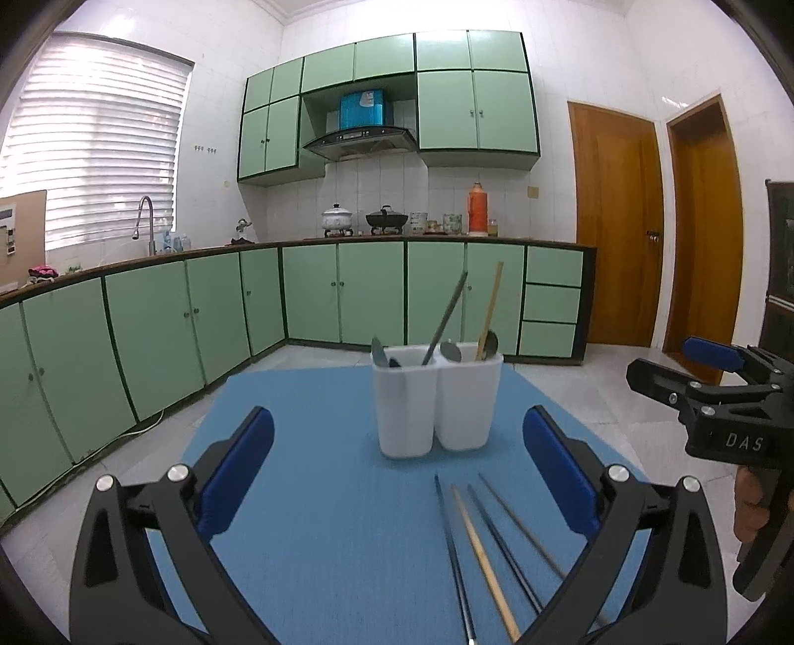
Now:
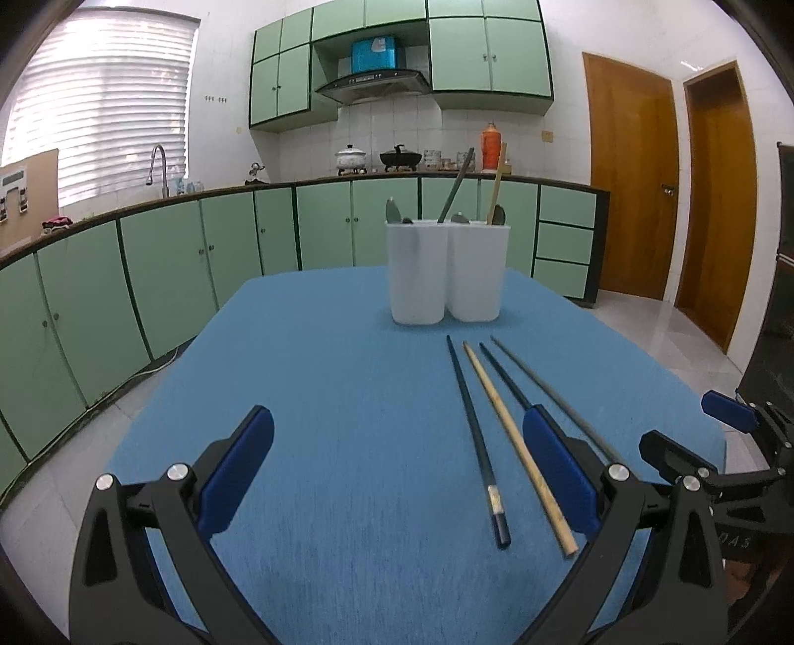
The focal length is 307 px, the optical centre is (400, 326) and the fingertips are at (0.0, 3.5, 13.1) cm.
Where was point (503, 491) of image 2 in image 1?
[481, 641]
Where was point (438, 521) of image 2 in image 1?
out of view
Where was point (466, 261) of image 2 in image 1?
[455, 398]
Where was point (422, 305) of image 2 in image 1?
[411, 441]
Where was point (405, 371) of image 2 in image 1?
[394, 522]
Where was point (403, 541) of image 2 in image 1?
out of view
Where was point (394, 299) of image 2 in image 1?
[383, 437]
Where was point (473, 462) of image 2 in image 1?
[456, 619]
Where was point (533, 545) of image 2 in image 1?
out of view
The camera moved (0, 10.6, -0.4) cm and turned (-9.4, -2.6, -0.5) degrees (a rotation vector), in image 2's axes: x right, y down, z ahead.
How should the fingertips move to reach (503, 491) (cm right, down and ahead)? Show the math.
Match in image 1: (481, 641)
Lens distortion: too large to triangulate
Depth: about 16.3 cm
Right of the camera: about 6.4 cm
Down from the camera: about 10.3 cm
From the fingertips = (right, down, depth) - fingertips = (6.4, 10.3, 16.3) - (0.0, 3.5, 13.1) = (6.4, 6.8, 3.2) cm
Is that point where the fingertips would close? no
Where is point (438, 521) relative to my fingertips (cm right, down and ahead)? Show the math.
Match in image 1: out of view, so can't triangulate
Depth: about 14.8 cm
Right of the camera: about 2.2 cm
Down from the camera: about 11.1 cm
From the fingertips = (right, down, depth) - fingertips = (2.2, 11.1, 14.8) - (0.0, 3.5, 13.1) = (2.2, 7.6, 1.7) cm
Is that point where the fingertips would close? no
